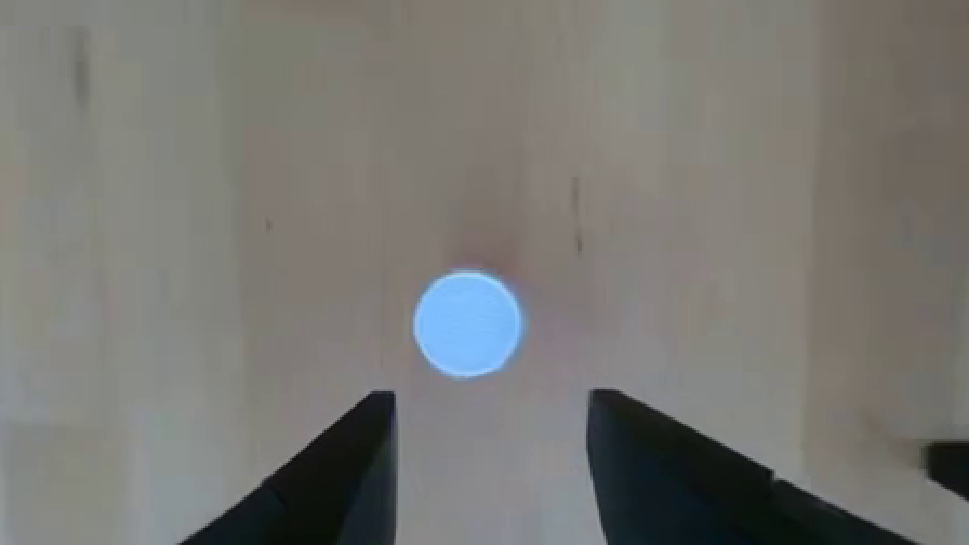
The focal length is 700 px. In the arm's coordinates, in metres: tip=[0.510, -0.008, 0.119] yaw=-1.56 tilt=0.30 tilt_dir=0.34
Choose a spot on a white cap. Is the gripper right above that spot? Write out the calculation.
White cap: pixel (468, 327)
Going straight down, the gripper lands at: (498, 363)
Gap right in the image ≈ -0.008 m
Gap up in the image ≈ 0.008 m
Image right, in the arm's axes = (cos(yaw), sin(yaw)) = (cos(-1.56), sin(-1.56)) = (0.011, -1.000)
Image up, in the arm's axes = (-sin(yaw), cos(yaw)) = (1.000, 0.011)
Move = gap right × image right + gap up × image up = -0.008 × (0.011, -1.000) + 0.008 × (1.000, 0.011) = (0.008, 0.008) m
New position = tip + move = (0.510, -0.008) + (0.008, 0.008) = (0.518, 0.000) m
Length of the move = √(0.008² + 0.008²) = 0.011 m
Lined up (within 0.02 m)? 0.011 < 0.02, so yes
